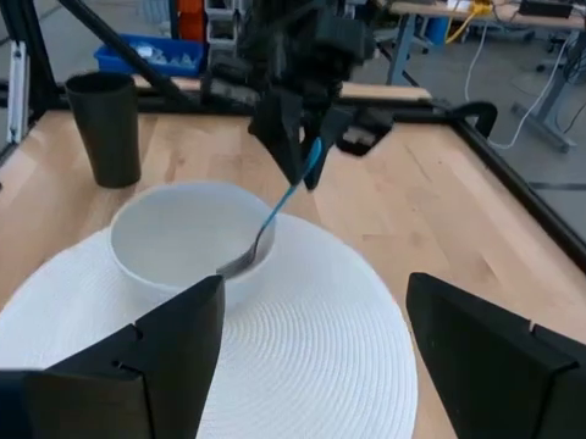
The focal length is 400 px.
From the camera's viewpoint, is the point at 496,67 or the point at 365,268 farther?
the point at 496,67

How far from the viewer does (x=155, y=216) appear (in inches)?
15.49

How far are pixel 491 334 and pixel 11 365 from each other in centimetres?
35.9

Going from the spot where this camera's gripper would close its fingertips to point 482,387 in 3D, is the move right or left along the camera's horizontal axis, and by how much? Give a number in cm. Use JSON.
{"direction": "right", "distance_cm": 3.0}

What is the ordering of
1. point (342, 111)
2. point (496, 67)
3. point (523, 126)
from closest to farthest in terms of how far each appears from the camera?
point (342, 111), point (523, 126), point (496, 67)

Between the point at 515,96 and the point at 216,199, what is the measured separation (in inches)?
136.21

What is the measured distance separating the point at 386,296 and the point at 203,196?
215mm

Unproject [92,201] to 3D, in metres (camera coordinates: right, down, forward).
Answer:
(-0.248, -0.022, 0.474)

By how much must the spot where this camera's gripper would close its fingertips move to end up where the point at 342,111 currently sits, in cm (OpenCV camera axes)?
(3.7, -11.4, 24.0)

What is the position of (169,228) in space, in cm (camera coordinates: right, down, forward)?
(-13.1, 1.0, 40.9)

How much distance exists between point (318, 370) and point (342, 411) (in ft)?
0.126

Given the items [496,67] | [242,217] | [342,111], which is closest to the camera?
[342,111]

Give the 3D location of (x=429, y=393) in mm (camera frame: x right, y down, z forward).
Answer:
(113, 145, 333)

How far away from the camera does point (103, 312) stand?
35.1 cm

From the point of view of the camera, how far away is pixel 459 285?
43.3 centimetres

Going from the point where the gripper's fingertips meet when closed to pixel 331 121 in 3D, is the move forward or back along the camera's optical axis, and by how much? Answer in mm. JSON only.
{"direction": "forward", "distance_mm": 236}

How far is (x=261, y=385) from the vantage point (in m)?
0.317

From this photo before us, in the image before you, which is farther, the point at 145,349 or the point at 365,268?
the point at 365,268

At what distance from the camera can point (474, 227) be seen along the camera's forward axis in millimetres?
517

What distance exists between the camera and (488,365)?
0.073 metres

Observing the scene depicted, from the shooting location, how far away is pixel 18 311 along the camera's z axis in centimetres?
33.9

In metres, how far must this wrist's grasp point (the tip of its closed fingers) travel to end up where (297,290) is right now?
0.294

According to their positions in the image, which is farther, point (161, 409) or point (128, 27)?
point (128, 27)

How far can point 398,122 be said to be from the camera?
0.737 meters

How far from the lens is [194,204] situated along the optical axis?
1.352 ft

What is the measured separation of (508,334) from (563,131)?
3391 mm

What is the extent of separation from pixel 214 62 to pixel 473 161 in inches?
19.28
